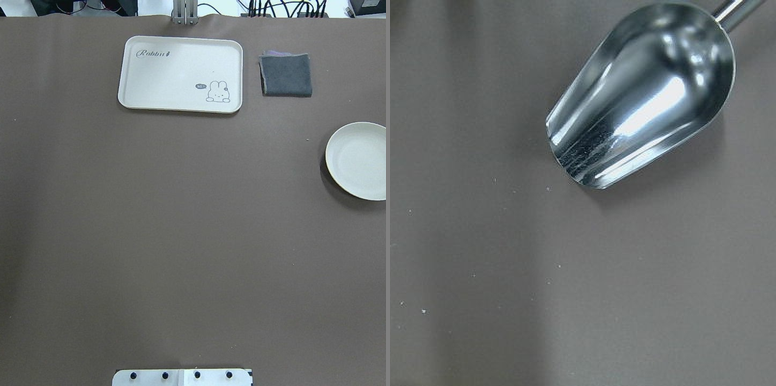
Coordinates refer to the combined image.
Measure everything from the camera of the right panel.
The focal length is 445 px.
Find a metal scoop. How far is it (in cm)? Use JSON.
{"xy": [644, 94], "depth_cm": 32.4}
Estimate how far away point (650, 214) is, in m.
0.351
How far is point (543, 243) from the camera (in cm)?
35.7
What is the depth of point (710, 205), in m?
0.348
